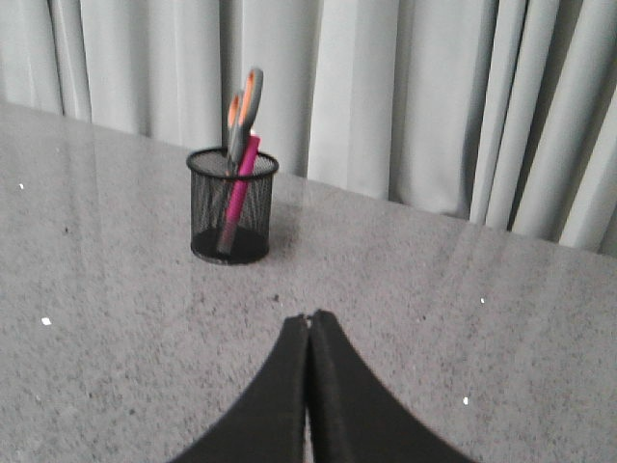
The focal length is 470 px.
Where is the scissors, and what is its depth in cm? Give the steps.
Location: (245, 101)
Opposite edges: (227, 159), (256, 67)
Apparent size = sqrt((256 - 227)^2 + (159 - 67)^2) = 96 px
Actual size ≈ 9.7 cm
Distance = focal length * actual size / apparent size = 470 * 9.7 / 96 = 47.5 cm
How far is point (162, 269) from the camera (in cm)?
44.9
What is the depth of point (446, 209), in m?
0.689
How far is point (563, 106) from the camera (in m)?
0.569
